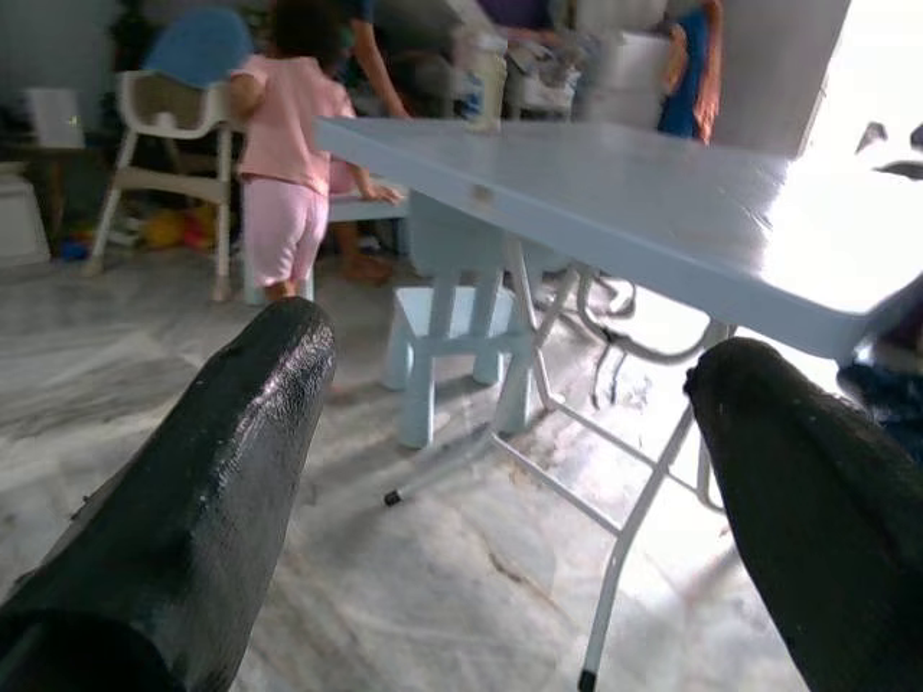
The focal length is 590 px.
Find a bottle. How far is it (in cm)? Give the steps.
Location: (485, 68)
Opposite edges: (467, 82), (504, 83)
Span in the image = sqrt((504 - 467)^2 + (83 - 82)^2) = 37 px
True span ≈ 5.9 cm
Depth = focal length * true span / span in the image = 590 * 5.9 / 37 = 94.1 cm
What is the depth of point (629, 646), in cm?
96.2
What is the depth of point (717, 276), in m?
0.459
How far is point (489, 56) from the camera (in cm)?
87.6
